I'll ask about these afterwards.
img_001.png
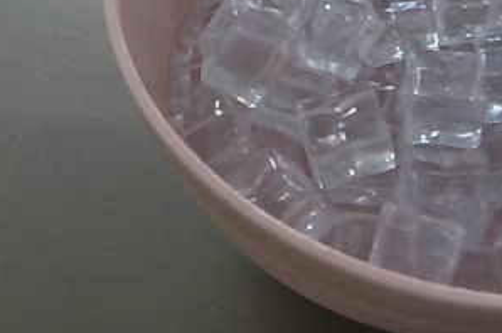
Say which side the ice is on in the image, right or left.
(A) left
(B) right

(B) right

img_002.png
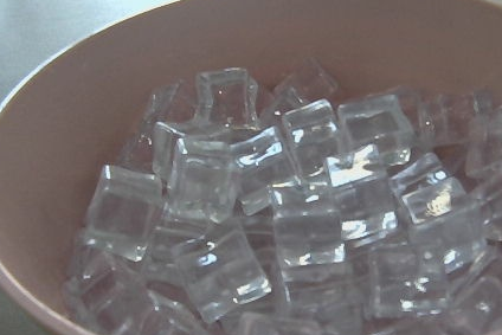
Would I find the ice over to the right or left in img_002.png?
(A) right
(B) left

(B) left

